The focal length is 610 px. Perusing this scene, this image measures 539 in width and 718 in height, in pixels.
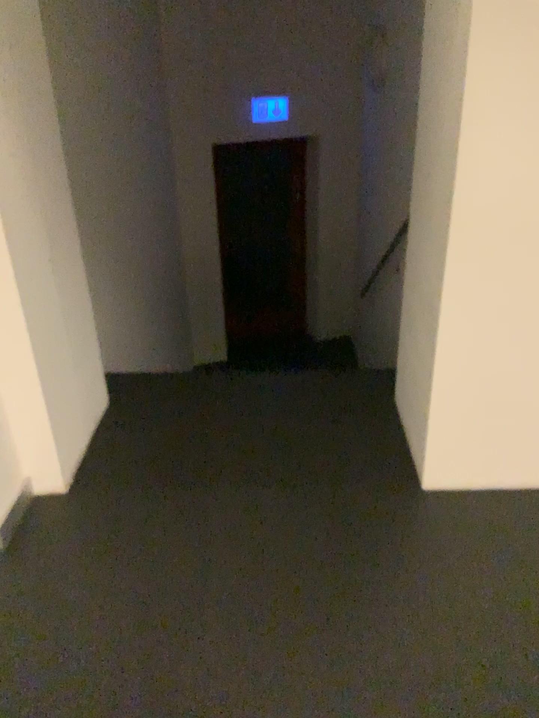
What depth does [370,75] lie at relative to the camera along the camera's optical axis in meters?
4.50

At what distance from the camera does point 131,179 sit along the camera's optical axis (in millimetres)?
3930

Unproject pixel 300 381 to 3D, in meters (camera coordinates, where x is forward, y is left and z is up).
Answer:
(2.76, -0.15, -0.14)

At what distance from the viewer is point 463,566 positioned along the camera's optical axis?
1.76 m

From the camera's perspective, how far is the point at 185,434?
2402 mm

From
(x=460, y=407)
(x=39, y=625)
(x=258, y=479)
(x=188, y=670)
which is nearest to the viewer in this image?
(x=188, y=670)

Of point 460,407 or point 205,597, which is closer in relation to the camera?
point 205,597

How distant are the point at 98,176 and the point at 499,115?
2181mm

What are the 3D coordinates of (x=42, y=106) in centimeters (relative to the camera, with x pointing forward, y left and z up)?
(194, 72, 78)

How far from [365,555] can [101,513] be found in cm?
87

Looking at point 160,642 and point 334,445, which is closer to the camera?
point 160,642

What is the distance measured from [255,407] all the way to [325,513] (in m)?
0.71

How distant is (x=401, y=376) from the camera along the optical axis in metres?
2.37

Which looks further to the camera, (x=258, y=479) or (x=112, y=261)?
(x=112, y=261)

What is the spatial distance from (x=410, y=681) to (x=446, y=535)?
53 centimetres

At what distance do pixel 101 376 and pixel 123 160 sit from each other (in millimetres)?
1573

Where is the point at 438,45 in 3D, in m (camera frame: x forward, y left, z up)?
(1.75, -0.49, 0.89)

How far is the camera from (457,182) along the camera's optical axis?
1594 millimetres

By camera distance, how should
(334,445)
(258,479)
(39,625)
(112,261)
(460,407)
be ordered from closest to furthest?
1. (39,625)
2. (460,407)
3. (258,479)
4. (334,445)
5. (112,261)

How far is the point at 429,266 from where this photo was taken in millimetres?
1967

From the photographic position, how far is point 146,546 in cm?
187

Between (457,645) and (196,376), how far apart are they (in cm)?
170

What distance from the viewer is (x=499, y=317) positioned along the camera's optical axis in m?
1.77
